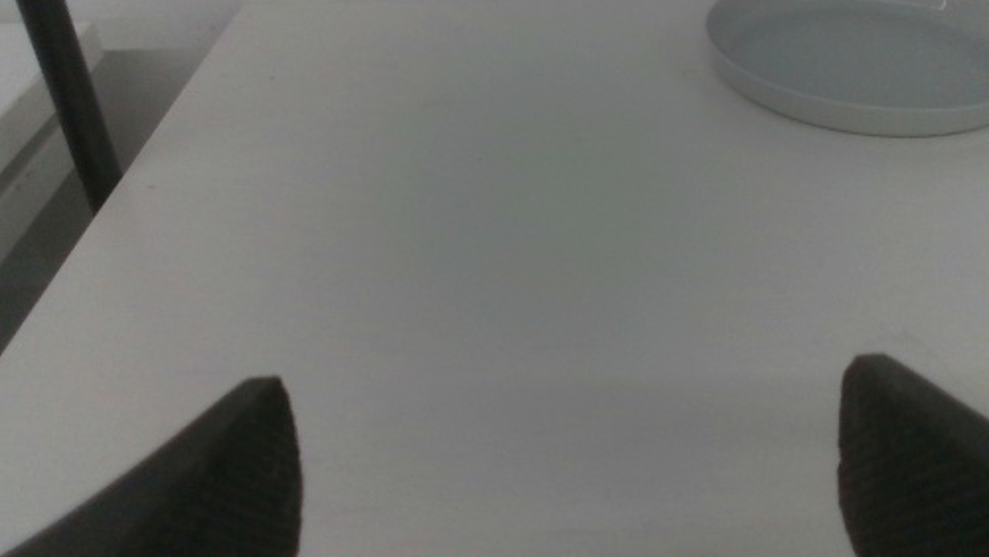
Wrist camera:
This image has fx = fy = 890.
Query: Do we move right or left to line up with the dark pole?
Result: left
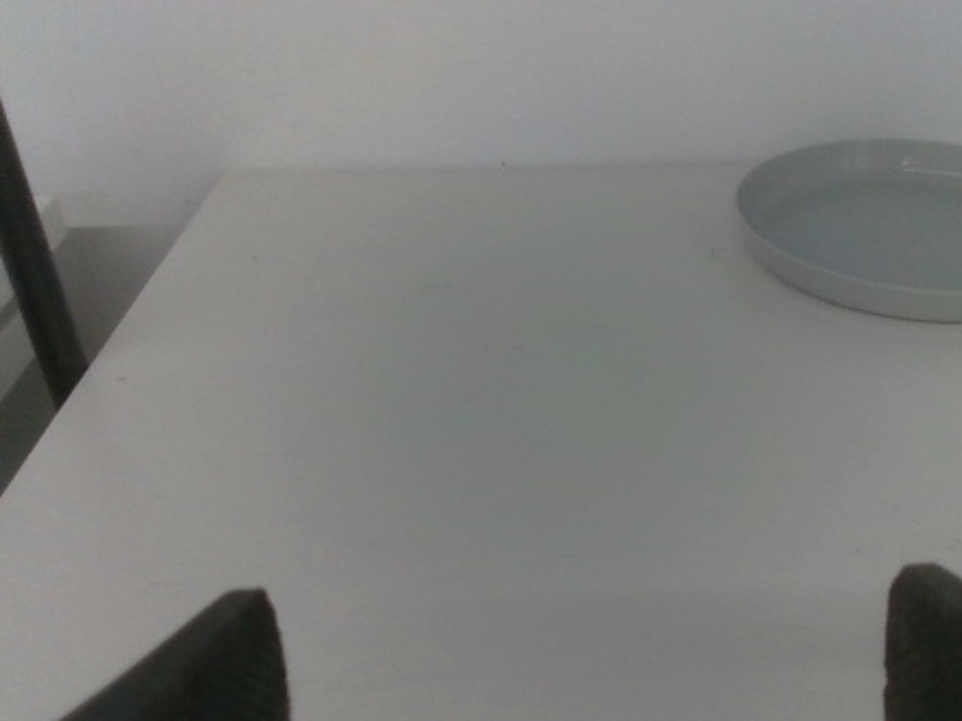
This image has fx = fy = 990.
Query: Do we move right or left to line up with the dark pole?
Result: left
